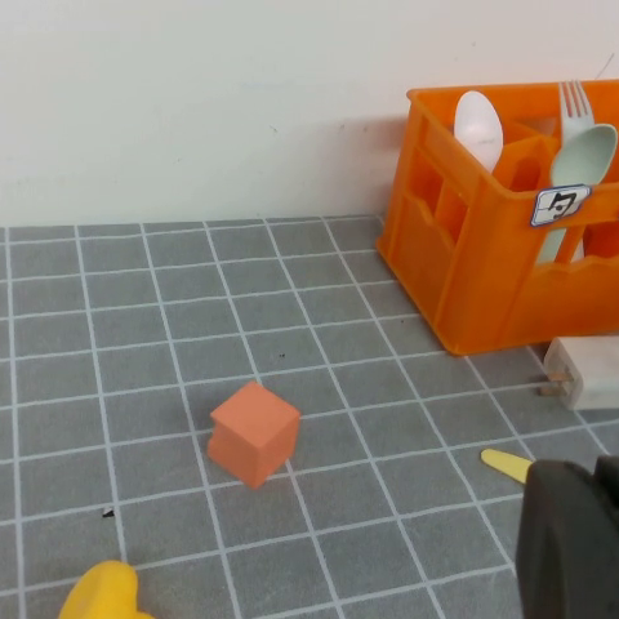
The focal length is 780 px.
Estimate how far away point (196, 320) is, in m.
0.56
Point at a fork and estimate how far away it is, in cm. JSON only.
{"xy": [575, 110], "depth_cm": 55.3}
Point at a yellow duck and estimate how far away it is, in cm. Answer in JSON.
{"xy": [102, 593], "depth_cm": 34.9}
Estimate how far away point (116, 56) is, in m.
0.56
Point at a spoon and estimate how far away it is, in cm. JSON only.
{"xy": [479, 129], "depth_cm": 51.9}
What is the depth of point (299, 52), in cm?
59.3
